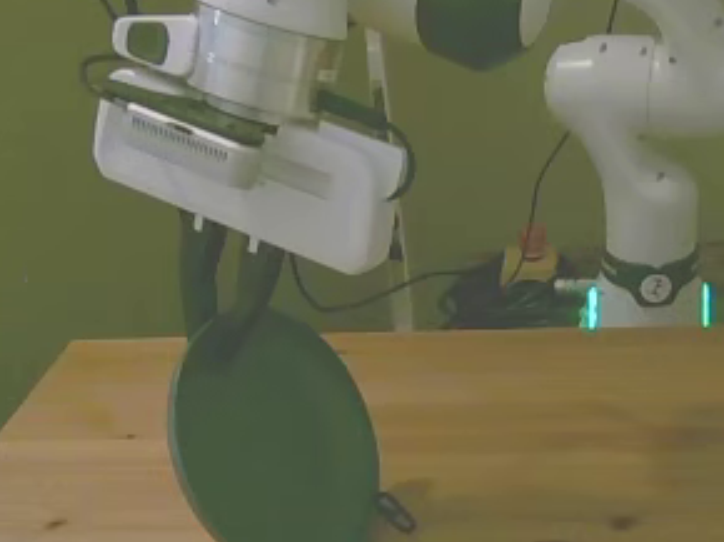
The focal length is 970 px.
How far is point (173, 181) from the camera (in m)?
0.60
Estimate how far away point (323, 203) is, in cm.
57.0
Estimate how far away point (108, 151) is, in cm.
60.7
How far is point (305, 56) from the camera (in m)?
0.54
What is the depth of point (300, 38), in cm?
53.5
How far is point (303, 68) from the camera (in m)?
0.55
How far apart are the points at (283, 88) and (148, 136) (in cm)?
10.8
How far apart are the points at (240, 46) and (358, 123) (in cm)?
7.6
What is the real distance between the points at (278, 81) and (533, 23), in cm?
15.9
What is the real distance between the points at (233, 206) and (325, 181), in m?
0.07
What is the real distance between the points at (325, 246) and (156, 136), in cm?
12.9
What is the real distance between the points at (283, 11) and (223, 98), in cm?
5.9
